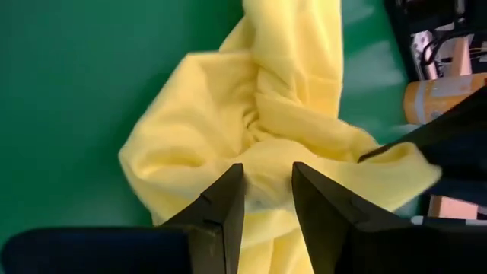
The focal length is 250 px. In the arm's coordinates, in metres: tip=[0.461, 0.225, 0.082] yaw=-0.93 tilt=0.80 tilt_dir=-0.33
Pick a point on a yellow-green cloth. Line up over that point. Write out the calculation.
Yellow-green cloth: pixel (244, 106)
Going straight down, the gripper lands at: (266, 178)
Gap right in the image ≈ 0.029 m (as if seen from straight overhead; perspective puts the point's pixel left of the landing spot)
Gap up in the image ≈ 0.042 m
Image right, in the arm's axes = (cos(yaw), sin(yaw)) = (cos(-0.93), sin(-0.93)) = (0.598, -0.802)
Image up, in the arm's axes = (-sin(yaw), cos(yaw)) = (0.802, 0.598)
Move = gap right · image right + gap up · image up = 0.029 · (0.598, -0.802) + 0.042 · (0.802, 0.598) = (0.051, 0.002) m
Target = tip + move = (0.461, 0.225) + (0.051, 0.002) = (0.512, 0.227) m
Distance to move = √(0.051² + 0.002²) = 0.051 m
Lined up to begin with (within 0.02 m)? 0.051 ≥ 0.02, so no
